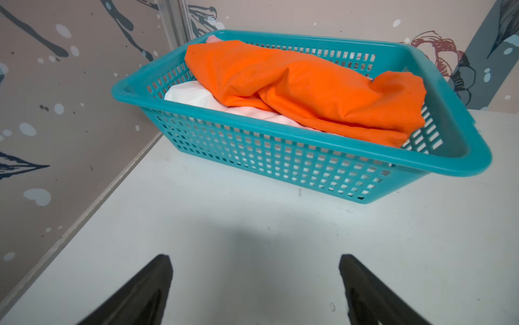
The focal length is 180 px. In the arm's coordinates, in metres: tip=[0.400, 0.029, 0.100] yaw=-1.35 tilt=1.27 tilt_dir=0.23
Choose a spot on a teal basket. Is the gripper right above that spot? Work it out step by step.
Teal basket: at (280, 157)
Going straight down, the gripper lands at: (258, 300)
Error right in the picture ≈ 0.025 m
Error up in the picture ≈ 0.108 m
Picture right, in the arm's axes = (cos(yaw), sin(yaw)) = (cos(-1.35), sin(-1.35)) = (0.219, -0.976)
Picture up, in the arm's axes = (-sin(yaw), cos(yaw)) = (0.976, 0.219)
Move = error right × picture right + error up × picture up = 0.025 × (0.219, -0.976) + 0.108 × (0.976, 0.219) = (0.111, -0.001) m
Target = tip + move = (0.400, 0.029) + (0.111, -0.001) = (0.511, 0.028) m
Length of the move = √(0.111² + (-0.001)²) = 0.111 m
Lined up (within 0.02 m)? 0.111 ≥ 0.02, so no
